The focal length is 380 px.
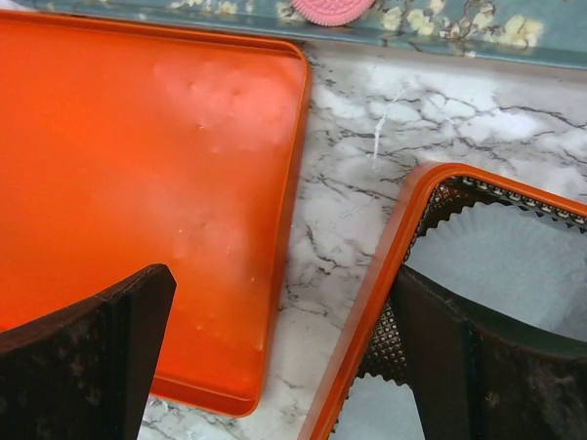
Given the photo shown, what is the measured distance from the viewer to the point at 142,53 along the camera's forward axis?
0.671 ft

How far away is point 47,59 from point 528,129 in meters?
0.257

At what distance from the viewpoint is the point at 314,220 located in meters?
0.203

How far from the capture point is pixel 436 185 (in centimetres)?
13.3

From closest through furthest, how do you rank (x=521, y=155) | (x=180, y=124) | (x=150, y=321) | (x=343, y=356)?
(x=150, y=321), (x=343, y=356), (x=521, y=155), (x=180, y=124)

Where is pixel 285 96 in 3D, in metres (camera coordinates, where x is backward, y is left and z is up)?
(-0.194, 0.004, 0.063)

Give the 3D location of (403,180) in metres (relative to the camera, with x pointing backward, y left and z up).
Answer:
(-0.188, -0.054, 0.019)

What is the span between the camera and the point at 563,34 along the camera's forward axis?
16.4 cm

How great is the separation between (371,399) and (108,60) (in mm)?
233

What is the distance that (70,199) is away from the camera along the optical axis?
0.746 ft

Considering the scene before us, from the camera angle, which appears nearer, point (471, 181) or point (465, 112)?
point (471, 181)

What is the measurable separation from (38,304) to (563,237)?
0.299 metres

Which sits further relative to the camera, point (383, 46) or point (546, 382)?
point (383, 46)

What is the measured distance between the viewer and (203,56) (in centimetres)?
19.8

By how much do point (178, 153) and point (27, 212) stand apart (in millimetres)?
110

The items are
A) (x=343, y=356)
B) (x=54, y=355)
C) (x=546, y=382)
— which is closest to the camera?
(x=546, y=382)

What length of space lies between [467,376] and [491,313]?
0.019m

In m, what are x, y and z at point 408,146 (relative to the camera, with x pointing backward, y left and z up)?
(-0.188, -0.056, 0.036)

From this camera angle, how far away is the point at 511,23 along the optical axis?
0.167 meters

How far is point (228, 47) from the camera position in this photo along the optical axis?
0.195 metres

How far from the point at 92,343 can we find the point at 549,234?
183 millimetres

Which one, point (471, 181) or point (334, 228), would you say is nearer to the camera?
point (471, 181)

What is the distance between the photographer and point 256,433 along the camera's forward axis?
0.753 ft
